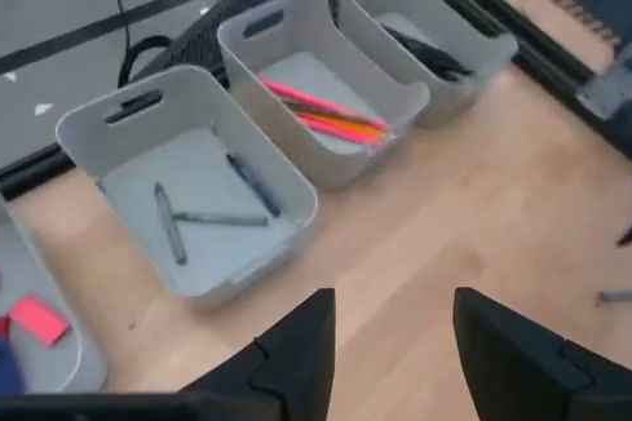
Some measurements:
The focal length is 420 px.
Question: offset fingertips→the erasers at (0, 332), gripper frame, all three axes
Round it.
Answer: 29cm left; 13cm down; 18cm forward.

